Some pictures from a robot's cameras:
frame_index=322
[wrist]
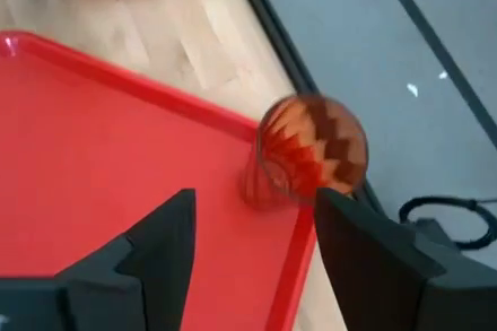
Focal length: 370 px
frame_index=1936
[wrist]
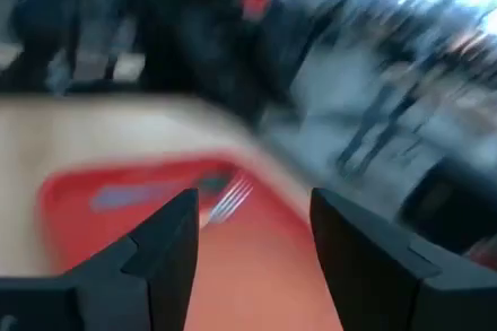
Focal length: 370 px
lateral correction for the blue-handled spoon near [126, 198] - Left
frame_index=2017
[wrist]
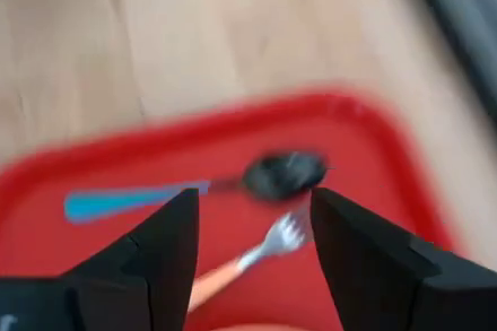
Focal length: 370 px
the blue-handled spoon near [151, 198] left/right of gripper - Left
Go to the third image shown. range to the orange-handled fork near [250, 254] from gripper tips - 0.186 m
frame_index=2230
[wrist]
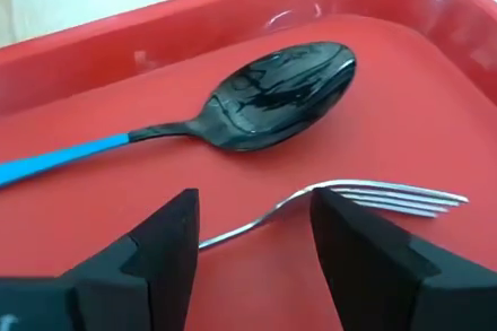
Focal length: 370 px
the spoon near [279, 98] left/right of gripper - Right
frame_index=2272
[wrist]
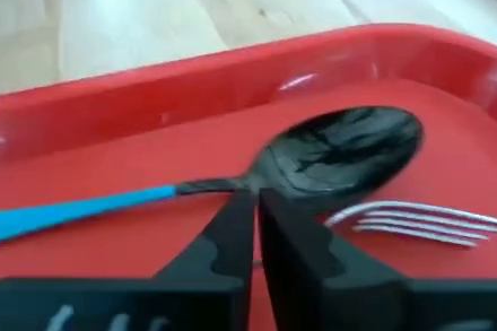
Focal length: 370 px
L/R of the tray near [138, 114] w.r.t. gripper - Left
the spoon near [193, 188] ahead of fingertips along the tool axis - 0.028 m
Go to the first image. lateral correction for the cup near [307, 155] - Right
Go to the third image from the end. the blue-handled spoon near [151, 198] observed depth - 0.289 m
